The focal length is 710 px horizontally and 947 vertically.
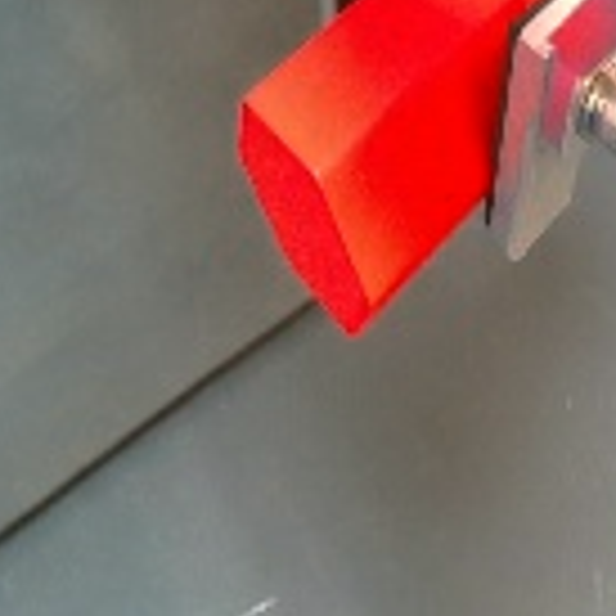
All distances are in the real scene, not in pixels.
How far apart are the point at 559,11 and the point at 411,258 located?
4.3 centimetres

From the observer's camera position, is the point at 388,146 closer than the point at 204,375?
Yes

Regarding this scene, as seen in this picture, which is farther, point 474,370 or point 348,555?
point 474,370

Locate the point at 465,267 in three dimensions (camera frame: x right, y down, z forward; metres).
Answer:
(0.069, -0.013, 0.300)

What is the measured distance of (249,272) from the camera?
11.10 inches

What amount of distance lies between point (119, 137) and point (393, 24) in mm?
155

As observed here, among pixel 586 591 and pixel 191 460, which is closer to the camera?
pixel 586 591

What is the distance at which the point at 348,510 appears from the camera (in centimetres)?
25.8

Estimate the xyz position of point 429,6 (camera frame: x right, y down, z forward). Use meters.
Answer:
(0.023, -0.043, 0.132)

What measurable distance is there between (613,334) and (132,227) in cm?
19.2

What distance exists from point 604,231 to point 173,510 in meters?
0.201

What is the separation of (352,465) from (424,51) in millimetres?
160

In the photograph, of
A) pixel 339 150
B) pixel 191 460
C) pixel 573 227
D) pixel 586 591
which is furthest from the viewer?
pixel 573 227

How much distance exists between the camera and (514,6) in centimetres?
13.1

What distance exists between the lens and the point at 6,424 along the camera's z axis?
0.850 ft

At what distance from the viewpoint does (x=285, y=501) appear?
0.262 metres

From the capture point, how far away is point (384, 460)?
265mm

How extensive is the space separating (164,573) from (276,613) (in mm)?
42

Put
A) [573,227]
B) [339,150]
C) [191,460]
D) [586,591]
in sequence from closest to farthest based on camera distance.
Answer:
[339,150] → [586,591] → [191,460] → [573,227]

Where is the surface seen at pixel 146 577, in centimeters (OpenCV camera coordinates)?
(-5.5, 7.0, 25.6)

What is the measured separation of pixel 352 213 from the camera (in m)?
0.123

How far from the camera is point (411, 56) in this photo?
12.6 centimetres

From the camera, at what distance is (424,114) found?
4.93 inches
